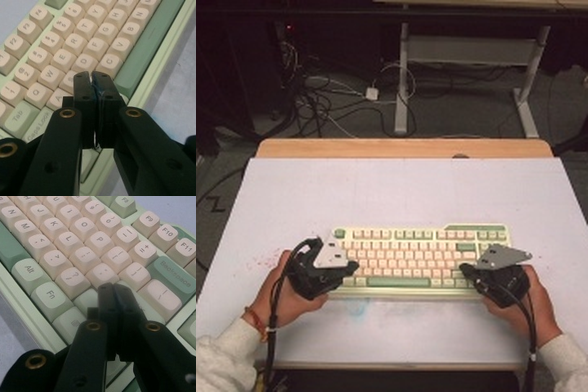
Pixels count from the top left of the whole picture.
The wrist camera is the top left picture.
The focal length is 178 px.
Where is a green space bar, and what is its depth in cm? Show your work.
Position in the image: (146, 45)
Edges: (139, 39), (157, 49)
Size in pixels = √((157 − 139)² + (49 − 39)²) = 21 px
Actual size ≈ 1.7 cm
Distance = focal length × actual size ÷ size in pixels = 178 × 1.7 ÷ 21 = 14.4 cm
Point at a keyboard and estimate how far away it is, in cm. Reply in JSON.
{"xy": [71, 53], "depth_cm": 15.3}
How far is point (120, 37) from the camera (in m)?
0.152
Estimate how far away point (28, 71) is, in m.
0.147
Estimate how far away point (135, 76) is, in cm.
13.8
